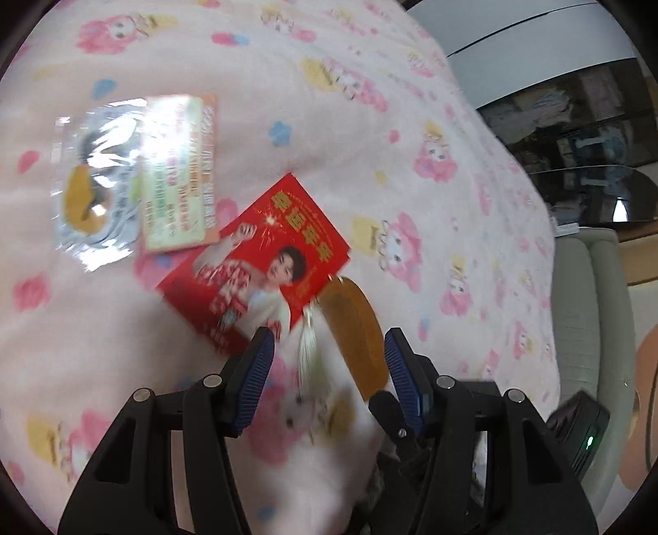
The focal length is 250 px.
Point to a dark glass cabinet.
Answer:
[575,136]

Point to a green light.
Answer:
[589, 442]

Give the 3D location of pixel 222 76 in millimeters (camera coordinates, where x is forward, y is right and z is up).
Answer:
(134, -77, 140)

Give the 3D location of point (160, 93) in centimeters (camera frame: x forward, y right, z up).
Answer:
(11.2, -11.4, 11.9)

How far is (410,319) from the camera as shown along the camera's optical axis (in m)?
0.26

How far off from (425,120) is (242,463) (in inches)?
16.57

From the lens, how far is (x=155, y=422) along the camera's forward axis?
2.15 inches

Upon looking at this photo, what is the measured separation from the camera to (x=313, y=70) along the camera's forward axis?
0.563 feet

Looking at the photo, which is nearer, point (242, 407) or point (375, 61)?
point (242, 407)

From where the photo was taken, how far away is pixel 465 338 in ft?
1.10

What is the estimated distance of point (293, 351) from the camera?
183 mm

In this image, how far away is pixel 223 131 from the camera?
0.14 meters

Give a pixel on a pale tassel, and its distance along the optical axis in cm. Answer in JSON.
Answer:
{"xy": [309, 350], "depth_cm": 18.9}

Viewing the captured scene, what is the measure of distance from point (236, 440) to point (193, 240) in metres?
0.14

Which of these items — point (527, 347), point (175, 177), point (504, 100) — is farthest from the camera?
point (504, 100)

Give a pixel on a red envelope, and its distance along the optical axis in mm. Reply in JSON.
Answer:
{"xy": [255, 264], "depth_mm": 175}

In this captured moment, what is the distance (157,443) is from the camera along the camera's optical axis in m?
0.05

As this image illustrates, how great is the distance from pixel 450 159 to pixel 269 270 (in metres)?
0.31

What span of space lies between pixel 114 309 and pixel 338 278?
0.17 meters

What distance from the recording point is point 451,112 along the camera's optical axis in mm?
429

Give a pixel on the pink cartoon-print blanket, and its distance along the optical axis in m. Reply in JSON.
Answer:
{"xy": [370, 124], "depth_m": 0.218}

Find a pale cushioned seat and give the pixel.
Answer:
[592, 308]

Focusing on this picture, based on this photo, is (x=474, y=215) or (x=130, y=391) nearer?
(x=130, y=391)
